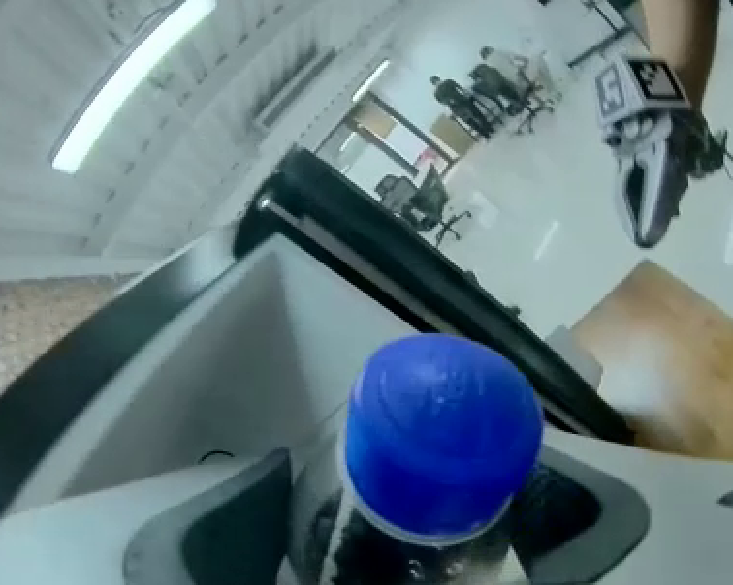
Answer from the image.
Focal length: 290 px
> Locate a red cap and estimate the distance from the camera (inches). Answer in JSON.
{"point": null, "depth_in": null}
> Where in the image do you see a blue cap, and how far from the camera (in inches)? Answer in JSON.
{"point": [441, 436], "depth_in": 2.1}
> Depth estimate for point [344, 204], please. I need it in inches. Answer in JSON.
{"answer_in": 7.1}
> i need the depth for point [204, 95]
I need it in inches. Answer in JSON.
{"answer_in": 76.4}
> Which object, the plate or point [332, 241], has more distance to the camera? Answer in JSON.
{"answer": null}
